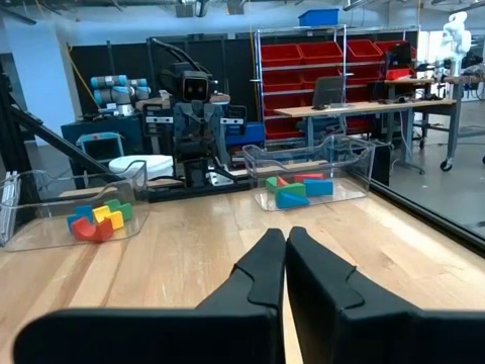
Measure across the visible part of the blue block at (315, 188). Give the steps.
Physical size ~ 5.5 cm
Edge pixels: (306, 188), (332, 188)
Size in the image = 332 - 306 = 26 px
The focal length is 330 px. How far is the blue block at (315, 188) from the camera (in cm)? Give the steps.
Depth = focal length * physical size / size in the image = 330 * 5.5 / 26 = 69.8 cm
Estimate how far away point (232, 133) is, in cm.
63.2
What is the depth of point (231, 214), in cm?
64.0
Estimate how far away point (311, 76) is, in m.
4.07
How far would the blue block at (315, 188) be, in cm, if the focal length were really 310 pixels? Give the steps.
Depth = focal length * physical size / size in the image = 310 * 5.5 / 26 = 65.6 cm
